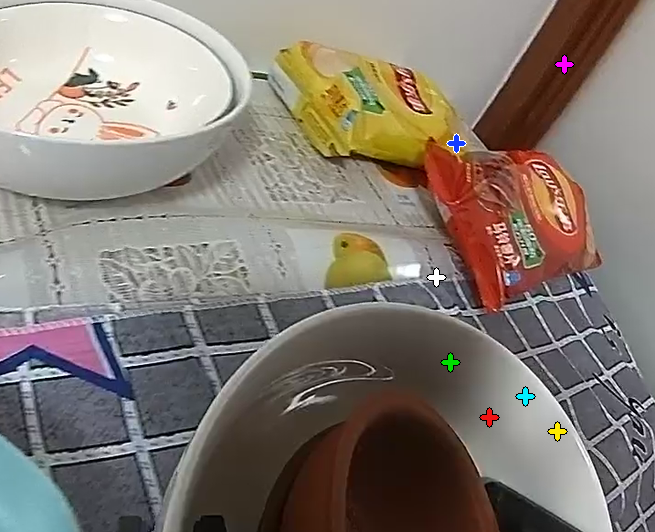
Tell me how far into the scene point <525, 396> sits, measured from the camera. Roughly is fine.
144 mm.

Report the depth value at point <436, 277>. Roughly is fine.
387 mm.

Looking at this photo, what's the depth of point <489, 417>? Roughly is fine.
149 mm.

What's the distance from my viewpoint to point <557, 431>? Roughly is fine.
141 mm.

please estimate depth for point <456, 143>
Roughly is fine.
485 mm.

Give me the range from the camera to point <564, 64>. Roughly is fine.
621 mm.

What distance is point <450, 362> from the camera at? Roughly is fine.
143 mm.

